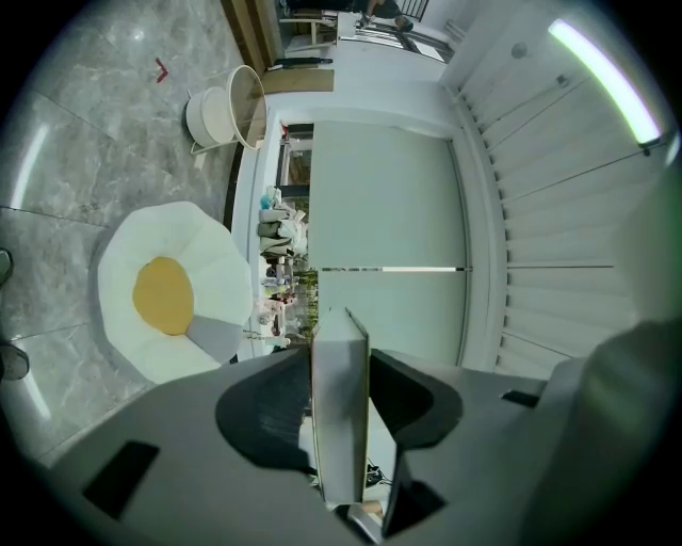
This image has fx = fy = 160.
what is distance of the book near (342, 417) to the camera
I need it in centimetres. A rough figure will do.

About 8 cm.

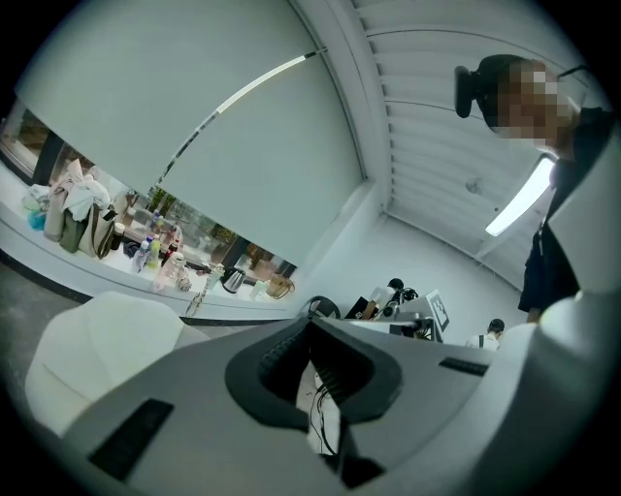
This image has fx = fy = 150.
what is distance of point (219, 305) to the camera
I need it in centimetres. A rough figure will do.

About 102 cm.

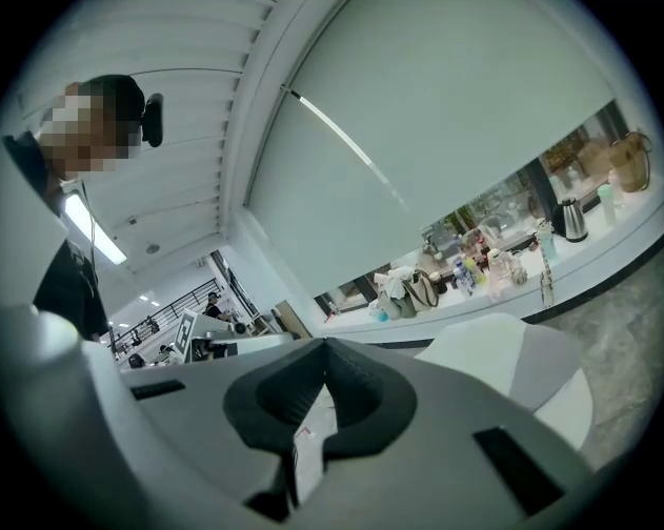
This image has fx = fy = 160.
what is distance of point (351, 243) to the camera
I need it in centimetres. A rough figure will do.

About 128 cm.

